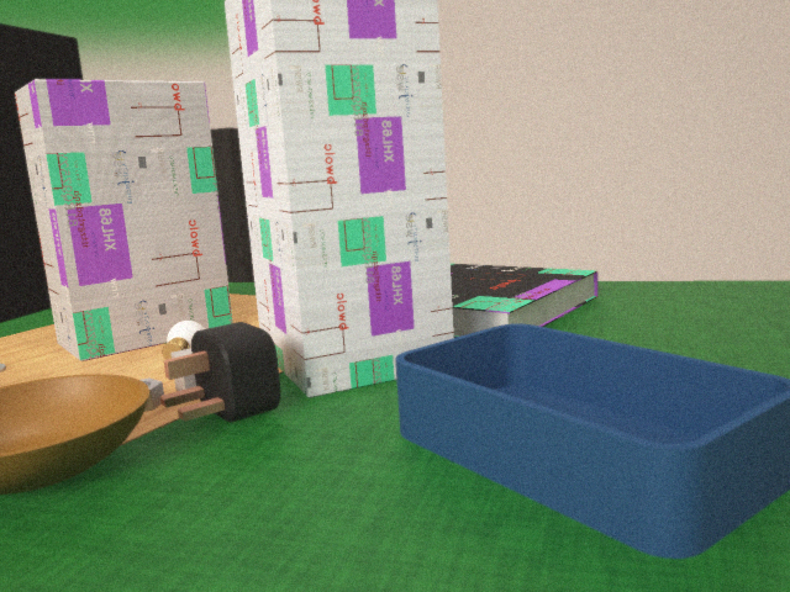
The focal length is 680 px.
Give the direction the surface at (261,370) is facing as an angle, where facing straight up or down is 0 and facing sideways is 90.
90°
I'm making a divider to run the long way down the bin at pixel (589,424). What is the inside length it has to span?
121 mm
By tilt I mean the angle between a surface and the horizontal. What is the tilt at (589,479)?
90°
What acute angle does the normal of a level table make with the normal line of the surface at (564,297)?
90°
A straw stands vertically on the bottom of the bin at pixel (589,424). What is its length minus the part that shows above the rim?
28 mm
